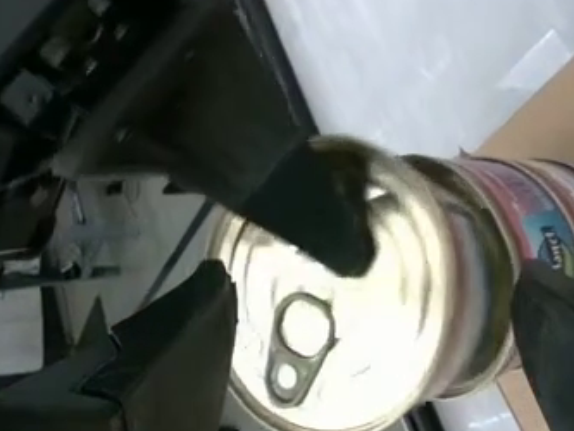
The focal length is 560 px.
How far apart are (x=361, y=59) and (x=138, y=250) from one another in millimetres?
3259

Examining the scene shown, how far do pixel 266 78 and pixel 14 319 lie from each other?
420.7 centimetres

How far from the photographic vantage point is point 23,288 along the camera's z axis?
3.674 metres

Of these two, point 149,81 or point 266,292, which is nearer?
point 149,81

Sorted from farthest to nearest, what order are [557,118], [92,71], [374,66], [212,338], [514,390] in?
[374,66] > [514,390] > [557,118] > [92,71] > [212,338]

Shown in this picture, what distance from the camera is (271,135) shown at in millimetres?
146

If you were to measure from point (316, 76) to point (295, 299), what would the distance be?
385 millimetres

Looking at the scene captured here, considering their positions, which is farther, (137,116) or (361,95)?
(361,95)

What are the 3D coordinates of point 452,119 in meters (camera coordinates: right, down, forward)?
(0.118, -0.068, 0.388)

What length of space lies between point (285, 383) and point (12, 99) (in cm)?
10.5

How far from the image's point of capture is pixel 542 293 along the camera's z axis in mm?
89

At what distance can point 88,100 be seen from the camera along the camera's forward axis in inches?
5.10

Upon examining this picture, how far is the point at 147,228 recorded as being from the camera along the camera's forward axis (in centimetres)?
338.4

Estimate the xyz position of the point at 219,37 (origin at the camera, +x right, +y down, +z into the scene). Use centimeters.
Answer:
(-1.7, -4.5, 14.1)

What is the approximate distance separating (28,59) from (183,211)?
2860mm

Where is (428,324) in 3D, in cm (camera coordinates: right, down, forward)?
(3.7, 2.8, 14.3)

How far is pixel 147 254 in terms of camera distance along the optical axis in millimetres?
3415

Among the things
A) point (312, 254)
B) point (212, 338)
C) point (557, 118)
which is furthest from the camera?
point (557, 118)

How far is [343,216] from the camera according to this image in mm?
152

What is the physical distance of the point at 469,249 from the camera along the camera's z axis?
15.2 cm

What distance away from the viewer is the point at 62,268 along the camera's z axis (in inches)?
147.53

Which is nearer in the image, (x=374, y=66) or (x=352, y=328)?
(x=352, y=328)
